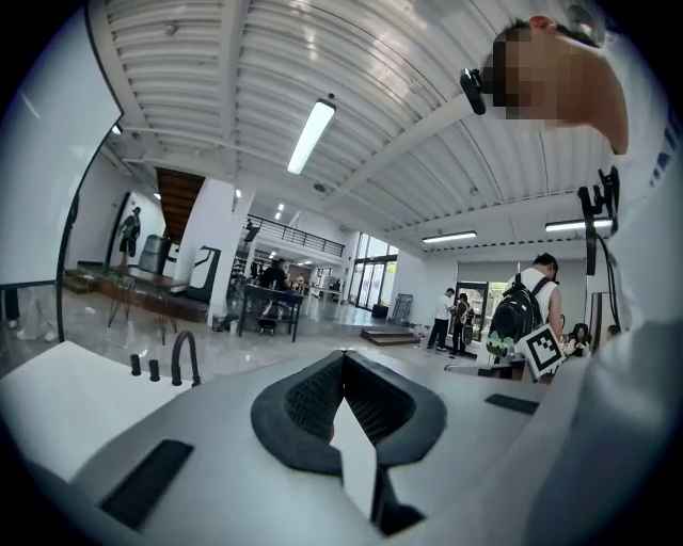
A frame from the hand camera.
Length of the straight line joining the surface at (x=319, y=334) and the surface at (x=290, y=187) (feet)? 10.9 ft
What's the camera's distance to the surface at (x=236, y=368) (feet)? 4.9 ft
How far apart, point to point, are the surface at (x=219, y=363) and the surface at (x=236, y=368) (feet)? 0.7 ft
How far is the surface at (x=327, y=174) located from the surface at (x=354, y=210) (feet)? 4.1 ft
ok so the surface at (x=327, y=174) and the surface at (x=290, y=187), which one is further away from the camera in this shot The surface at (x=290, y=187)
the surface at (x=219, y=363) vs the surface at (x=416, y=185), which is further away The surface at (x=416, y=185)
